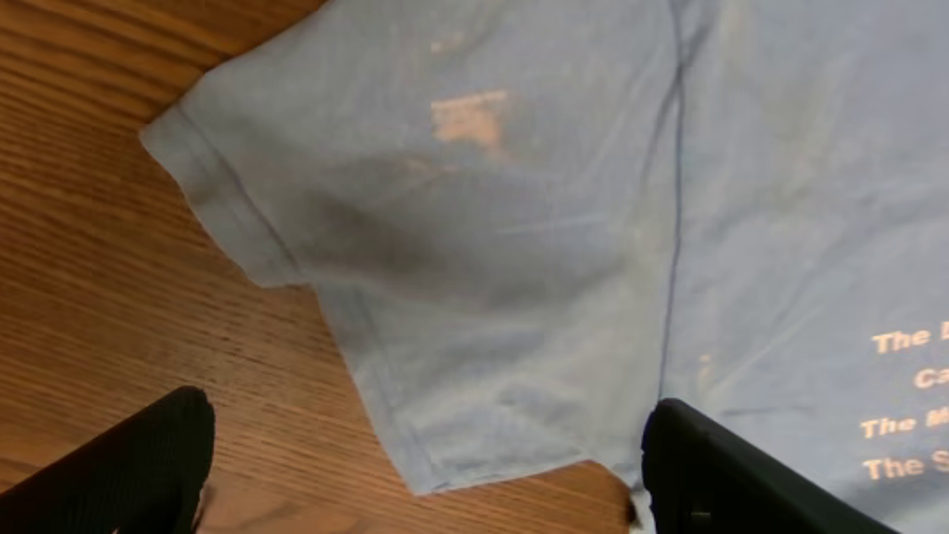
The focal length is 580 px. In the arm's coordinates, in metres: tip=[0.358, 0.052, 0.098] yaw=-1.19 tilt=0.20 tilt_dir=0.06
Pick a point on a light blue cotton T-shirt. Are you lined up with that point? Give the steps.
Light blue cotton T-shirt: pixel (605, 154)
Where the gripper would land: (410, 234)
Offset right in the image: about 0.066 m
Offset up in the image: about 0.027 m
Image right, in the arm's axes = (cos(yaw), sin(yaw)) = (cos(-1.19), sin(-1.19)) = (0.372, -0.928)
Image up, in the arm's axes = (-sin(yaw), cos(yaw)) = (0.928, 0.372)
Move = offset right * image right + offset up * image up = 0.066 * (0.372, -0.928) + 0.027 * (0.928, 0.372) = (0.050, -0.051) m
Goal = tip + move = (0.358, 0.052) + (0.050, -0.051) = (0.408, 0.001) m
Length of the move = sqrt(0.050^2 + (-0.051)^2) = 0.071 m
Lined up (within 0.02 m)? 0.071 >= 0.02, so no
